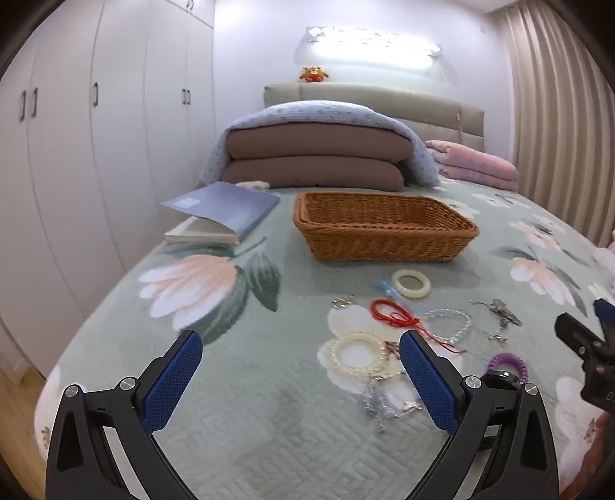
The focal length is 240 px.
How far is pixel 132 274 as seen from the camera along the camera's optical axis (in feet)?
1.081

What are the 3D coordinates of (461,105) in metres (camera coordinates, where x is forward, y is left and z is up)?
(1.334, -1.334, 1.327)

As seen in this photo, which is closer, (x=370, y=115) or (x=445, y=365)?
(x=445, y=365)

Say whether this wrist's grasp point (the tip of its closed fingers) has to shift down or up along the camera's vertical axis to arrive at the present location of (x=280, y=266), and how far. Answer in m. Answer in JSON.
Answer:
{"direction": "up", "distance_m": 0.031}

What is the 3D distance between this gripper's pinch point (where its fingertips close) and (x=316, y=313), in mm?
127

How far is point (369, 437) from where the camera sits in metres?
0.135

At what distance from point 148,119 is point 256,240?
1.268m

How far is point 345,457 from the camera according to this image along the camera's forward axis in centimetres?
12.4

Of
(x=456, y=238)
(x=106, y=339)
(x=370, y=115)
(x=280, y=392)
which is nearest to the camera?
(x=280, y=392)

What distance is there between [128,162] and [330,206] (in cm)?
114.1

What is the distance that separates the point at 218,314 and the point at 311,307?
0.107 metres

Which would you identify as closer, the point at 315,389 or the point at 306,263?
the point at 315,389

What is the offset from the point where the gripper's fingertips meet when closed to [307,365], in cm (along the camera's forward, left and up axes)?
(6.5, -0.4, -5.5)

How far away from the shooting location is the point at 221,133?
67.6 centimetres

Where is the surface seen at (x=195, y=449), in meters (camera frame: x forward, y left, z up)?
(0.122, 0.080, -0.138)

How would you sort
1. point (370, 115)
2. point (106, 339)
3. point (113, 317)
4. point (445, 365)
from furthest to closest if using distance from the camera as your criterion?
point (370, 115) > point (113, 317) > point (106, 339) > point (445, 365)

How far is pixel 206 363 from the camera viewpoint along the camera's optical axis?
0.195 metres

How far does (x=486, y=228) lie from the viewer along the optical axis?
0.474m

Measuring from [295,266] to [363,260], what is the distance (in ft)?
0.324

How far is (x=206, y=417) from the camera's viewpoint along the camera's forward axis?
14.8 centimetres

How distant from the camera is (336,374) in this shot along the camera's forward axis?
0.186 metres

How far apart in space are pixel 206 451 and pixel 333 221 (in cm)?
41.3

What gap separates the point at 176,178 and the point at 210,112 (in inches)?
30.97

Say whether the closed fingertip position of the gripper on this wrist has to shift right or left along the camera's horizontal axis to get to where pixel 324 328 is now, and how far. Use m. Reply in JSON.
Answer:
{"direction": "right", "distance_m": 0.023}

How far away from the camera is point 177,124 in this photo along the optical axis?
1.253 m

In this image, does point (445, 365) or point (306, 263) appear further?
point (306, 263)

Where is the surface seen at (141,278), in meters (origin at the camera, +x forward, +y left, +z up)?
(0.319, 0.260, -0.024)
